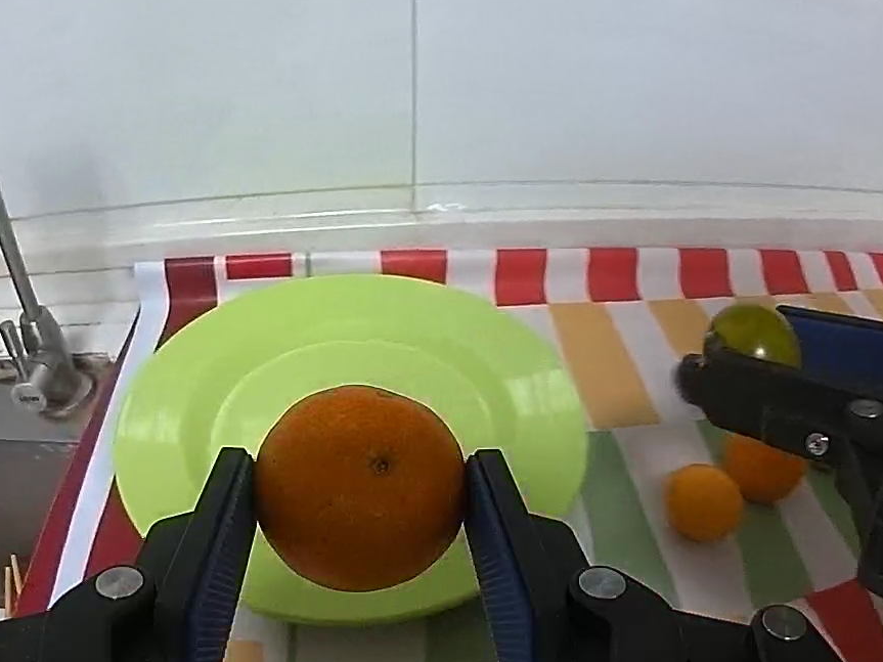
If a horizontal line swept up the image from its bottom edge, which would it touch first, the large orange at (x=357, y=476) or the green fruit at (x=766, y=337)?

the large orange

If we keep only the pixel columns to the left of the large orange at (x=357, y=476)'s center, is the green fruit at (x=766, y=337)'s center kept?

no

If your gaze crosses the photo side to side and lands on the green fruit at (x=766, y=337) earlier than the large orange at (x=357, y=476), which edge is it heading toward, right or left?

left

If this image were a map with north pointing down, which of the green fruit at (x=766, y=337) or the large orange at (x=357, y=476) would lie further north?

the large orange

